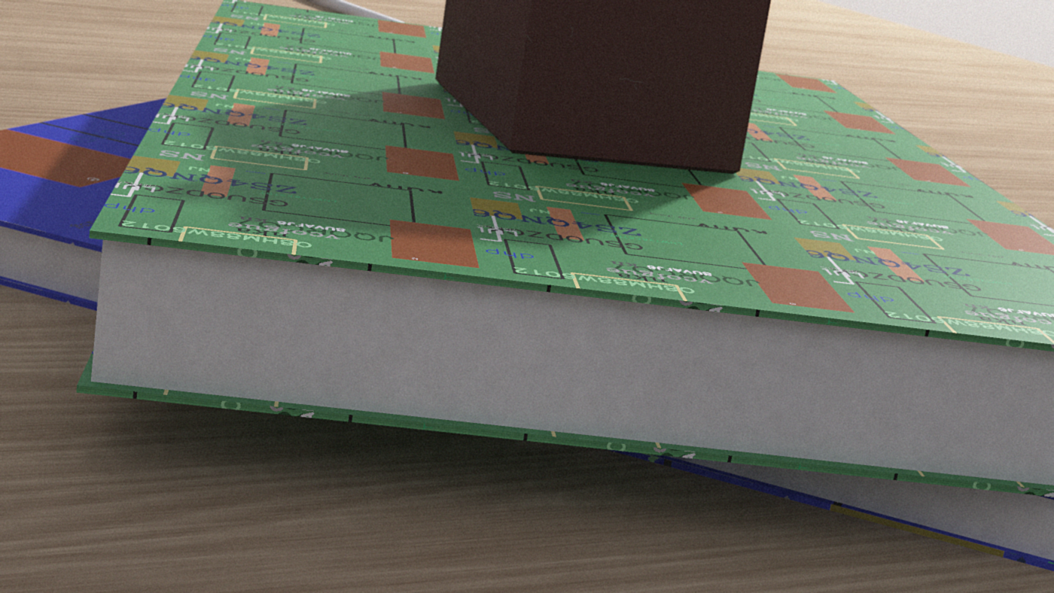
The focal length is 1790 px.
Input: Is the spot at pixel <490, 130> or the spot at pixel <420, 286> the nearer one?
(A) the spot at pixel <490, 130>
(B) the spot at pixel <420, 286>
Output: B
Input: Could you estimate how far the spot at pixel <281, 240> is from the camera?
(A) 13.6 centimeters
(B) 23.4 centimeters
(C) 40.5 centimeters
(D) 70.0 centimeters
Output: B
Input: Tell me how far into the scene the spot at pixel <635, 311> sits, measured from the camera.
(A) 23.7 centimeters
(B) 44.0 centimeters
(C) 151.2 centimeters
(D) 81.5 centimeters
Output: A
